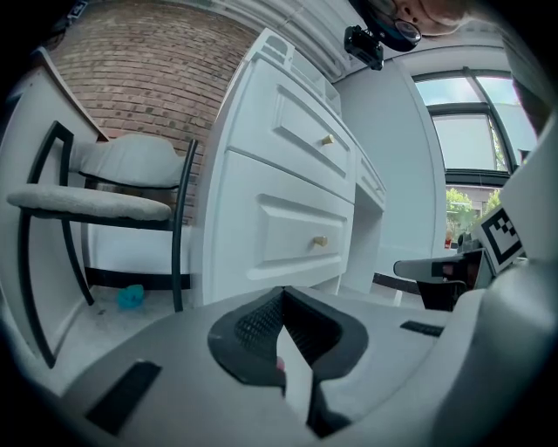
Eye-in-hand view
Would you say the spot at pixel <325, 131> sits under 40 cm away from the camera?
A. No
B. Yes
B.
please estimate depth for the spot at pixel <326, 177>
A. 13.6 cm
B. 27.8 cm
B.
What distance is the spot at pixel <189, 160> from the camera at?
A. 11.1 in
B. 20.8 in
A.
